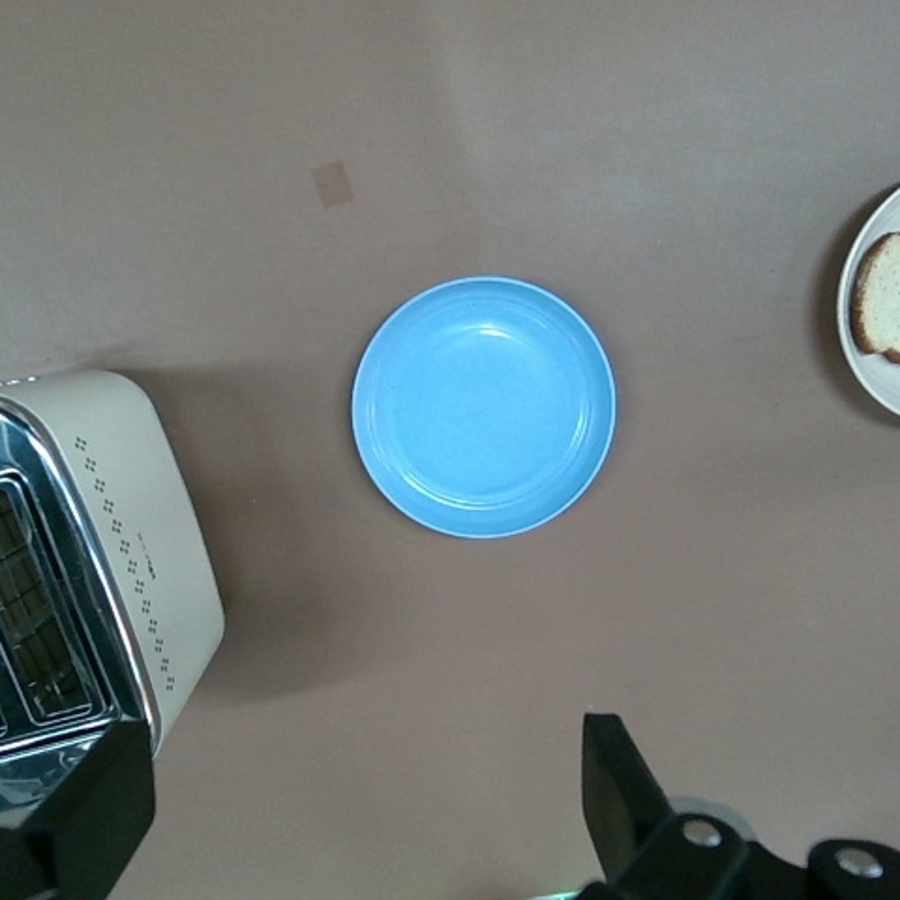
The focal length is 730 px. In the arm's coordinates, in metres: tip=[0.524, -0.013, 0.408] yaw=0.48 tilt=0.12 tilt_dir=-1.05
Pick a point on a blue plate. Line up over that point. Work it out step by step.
Blue plate: at (484, 392)
Spot straight below the gripper: (402, 430)
Gap right in the picture ≈ 0.064 m
Gap up in the picture ≈ 0.028 m
Picture right, in the arm's axes = (cos(yaw), sin(yaw)) = (cos(0.48), sin(0.48)) = (0.887, 0.462)
Picture up, in the arm's axes = (-sin(yaw), cos(yaw)) = (-0.462, 0.887)
Move = gap right · picture right + gap up · picture up = 0.064 · (0.887, 0.462) + 0.028 · (-0.462, 0.887) = (0.044, 0.054) m
Goal = tip + move = (0.524, -0.013) + (0.044, 0.054) = (0.568, 0.041) m
Length of the move = √(0.044² + 0.054²) = 0.070 m
Lined up to begin with (within 0.02 m)? 0.070 ≥ 0.02, so no
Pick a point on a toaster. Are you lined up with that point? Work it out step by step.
Toaster: at (44, 482)
Spot straight below the gripper: (402, 430)
Gap right in the picture ≈ -0.191 m
Gap up in the picture ≈ 0.004 m
Picture right, in the arm's axes = (cos(yaw), sin(yaw)) = (cos(0.48), sin(0.48)) = (0.887, 0.462)
Picture up, in the arm's axes = (-sin(yaw), cos(yaw)) = (-0.462, 0.887)
Move = gap right · picture right + gap up · picture up = -0.191 · (0.887, 0.462) + 0.004 · (-0.462, 0.887) = (-0.171, -0.085) m
Goal = tip + move = (0.524, -0.013) + (-0.171, -0.085) = (0.353, -0.098) m
Length of the move = √((-0.171)² + (-0.085)²) = 0.191 m
Lined up (within 0.02 m)? 0.191 ≥ 0.02, so no
